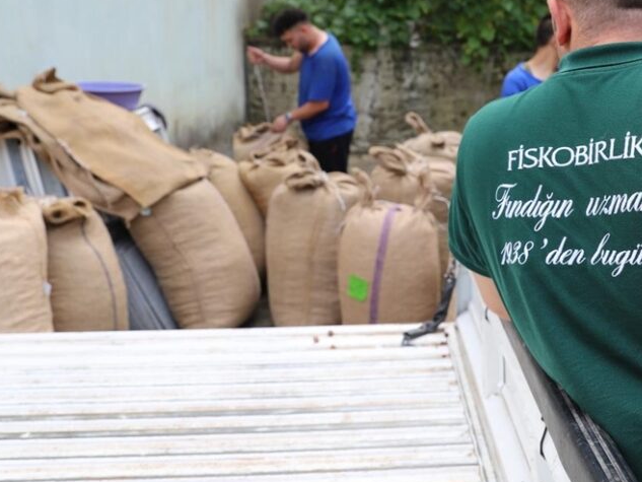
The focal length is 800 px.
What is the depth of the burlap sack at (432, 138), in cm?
412.5
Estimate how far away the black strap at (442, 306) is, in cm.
227.7
